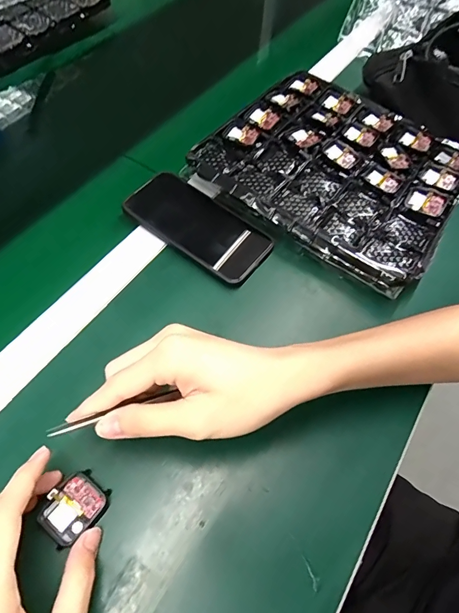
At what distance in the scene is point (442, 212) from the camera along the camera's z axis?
1.457 feet

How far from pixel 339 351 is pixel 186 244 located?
20.3cm

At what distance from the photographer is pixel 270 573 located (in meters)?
0.281

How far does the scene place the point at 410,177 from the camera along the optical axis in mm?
475

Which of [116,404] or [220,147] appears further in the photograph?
[220,147]

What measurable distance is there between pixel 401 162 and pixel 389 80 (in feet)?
0.487

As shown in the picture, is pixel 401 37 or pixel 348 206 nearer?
pixel 348 206

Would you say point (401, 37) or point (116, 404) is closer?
point (116, 404)

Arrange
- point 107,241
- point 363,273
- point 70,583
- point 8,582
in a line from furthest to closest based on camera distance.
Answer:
1. point 107,241
2. point 363,273
3. point 70,583
4. point 8,582

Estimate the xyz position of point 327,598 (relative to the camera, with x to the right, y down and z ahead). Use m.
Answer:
(0.070, 0.208, 0.275)

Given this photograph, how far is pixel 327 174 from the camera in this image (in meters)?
0.473

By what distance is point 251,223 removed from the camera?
43.9 centimetres

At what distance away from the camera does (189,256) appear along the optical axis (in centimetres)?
40.9

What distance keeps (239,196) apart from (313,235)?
9.1 centimetres

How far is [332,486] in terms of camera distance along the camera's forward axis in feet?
1.016

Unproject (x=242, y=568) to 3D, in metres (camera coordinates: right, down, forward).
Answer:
(0.009, 0.191, 0.281)

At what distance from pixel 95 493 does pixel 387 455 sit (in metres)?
0.233

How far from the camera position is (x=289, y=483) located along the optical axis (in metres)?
0.311

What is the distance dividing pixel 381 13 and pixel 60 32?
52.0 cm

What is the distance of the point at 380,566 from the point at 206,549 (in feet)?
0.913

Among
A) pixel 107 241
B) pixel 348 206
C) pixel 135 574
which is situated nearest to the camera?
pixel 135 574

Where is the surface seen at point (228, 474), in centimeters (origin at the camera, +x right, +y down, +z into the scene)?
(-0.1, 13.5, 31.1)

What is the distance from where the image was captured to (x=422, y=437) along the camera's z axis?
1.260 metres
